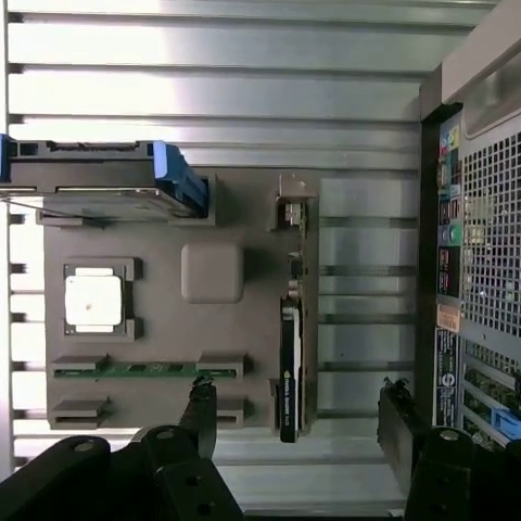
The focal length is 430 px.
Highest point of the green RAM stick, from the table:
2.7 cm
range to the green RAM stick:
32.5 cm
